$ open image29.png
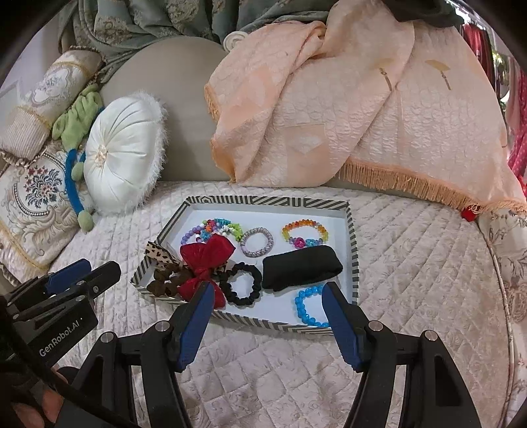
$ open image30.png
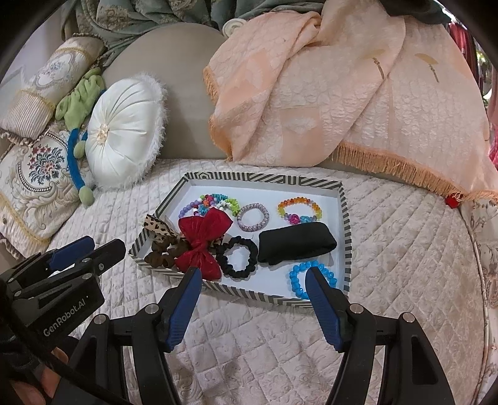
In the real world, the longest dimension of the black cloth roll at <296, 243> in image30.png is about 10.3 cm.
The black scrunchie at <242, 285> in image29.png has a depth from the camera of 28.7 cm.
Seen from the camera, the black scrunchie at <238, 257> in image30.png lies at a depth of 28.3 cm.
